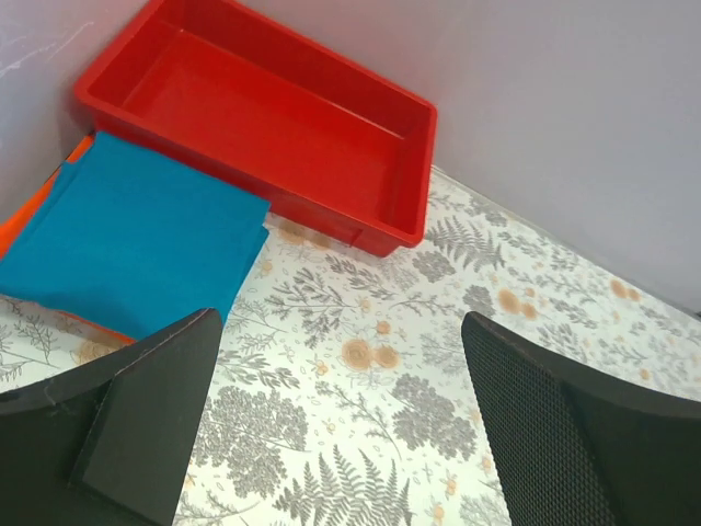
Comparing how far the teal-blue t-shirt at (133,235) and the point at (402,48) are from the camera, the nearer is the teal-blue t-shirt at (133,235).
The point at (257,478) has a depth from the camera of 42.8 cm.
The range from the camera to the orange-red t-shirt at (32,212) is 43.3 cm.
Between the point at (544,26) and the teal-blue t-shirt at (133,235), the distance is 56.6 cm.
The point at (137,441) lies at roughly 9.1 cm from the camera.
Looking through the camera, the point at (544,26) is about 55.4 cm away.
